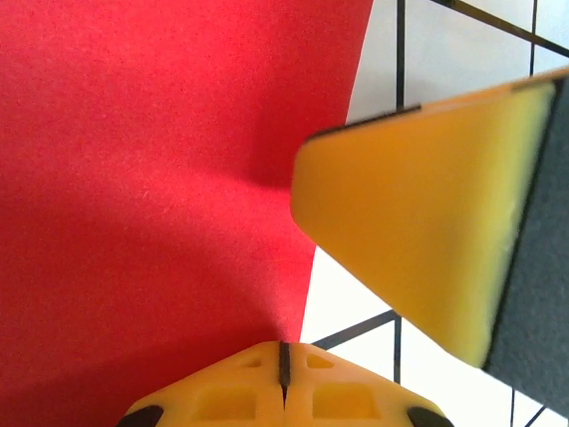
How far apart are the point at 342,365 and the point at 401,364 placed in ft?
0.211

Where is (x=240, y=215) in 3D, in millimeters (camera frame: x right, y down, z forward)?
(-9, 1, 85)

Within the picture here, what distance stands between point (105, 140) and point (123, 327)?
1.33 inches

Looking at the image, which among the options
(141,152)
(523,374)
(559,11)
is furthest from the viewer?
(559,11)

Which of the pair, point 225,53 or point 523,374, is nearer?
point 523,374

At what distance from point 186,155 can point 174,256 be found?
0.020 m

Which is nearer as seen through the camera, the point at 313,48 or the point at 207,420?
the point at 207,420

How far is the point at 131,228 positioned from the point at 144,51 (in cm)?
3.2

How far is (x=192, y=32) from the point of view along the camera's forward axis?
0.074 m

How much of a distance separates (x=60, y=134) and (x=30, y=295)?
26mm

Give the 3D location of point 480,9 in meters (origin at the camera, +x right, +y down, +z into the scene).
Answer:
(0.072, -0.075, 0.145)

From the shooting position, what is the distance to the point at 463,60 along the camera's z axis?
14.1cm

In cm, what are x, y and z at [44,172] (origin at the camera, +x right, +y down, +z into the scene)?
(-3.8, -0.7, 6.1)

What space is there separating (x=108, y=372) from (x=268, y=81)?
67 mm

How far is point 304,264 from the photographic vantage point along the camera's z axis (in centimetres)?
9.8

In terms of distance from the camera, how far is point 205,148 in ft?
0.258

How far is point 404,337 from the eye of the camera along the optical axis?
13.1cm

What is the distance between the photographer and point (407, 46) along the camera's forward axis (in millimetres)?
119

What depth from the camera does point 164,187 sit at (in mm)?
74

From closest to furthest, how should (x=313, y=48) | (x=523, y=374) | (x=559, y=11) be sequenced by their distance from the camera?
1. (x=523, y=374)
2. (x=313, y=48)
3. (x=559, y=11)

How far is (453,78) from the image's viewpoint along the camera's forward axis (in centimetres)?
13.7

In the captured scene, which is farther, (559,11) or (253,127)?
(559,11)

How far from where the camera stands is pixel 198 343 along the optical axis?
0.266ft
